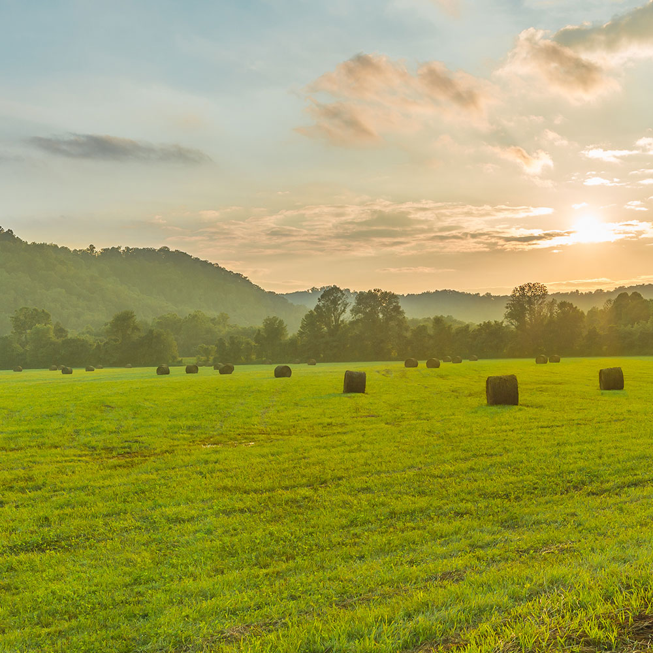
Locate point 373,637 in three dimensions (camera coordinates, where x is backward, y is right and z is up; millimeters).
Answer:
(-5242, 531, -3482)

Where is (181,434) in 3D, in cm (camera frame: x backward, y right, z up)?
(-1983, -613, -458)

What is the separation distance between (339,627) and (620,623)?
9.75ft

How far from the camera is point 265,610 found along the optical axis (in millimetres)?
6273

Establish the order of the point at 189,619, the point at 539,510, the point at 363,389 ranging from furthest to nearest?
the point at 363,389 → the point at 539,510 → the point at 189,619

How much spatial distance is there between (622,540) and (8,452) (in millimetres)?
18750

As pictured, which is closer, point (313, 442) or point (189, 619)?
point (189, 619)

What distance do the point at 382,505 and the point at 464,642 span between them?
18.1 feet

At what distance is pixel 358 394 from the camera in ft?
104

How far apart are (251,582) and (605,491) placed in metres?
8.34

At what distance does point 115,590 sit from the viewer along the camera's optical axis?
7250 mm

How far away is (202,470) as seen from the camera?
1395 centimetres

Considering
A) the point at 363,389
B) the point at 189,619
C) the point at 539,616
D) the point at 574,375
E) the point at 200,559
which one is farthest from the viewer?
the point at 574,375

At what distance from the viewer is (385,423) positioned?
20.8 m

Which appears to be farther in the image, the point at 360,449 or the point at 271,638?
the point at 360,449

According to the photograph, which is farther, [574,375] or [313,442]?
[574,375]

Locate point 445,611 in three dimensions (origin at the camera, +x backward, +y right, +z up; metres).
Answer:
(-5.59, 1.42, -3.41)

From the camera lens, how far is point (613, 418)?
65.7 feet

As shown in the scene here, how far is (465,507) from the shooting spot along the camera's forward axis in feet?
32.8

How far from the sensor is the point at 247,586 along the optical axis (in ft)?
23.4

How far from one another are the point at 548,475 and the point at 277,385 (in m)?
29.8

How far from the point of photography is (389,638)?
520 centimetres

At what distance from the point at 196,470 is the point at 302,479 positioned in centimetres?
359
